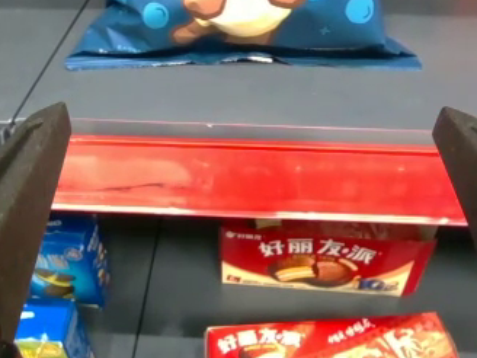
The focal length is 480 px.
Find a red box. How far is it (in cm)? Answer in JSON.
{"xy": [371, 352], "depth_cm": 47.0}
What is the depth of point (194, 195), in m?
0.250
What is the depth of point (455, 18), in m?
0.349
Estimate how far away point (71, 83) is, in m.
0.282
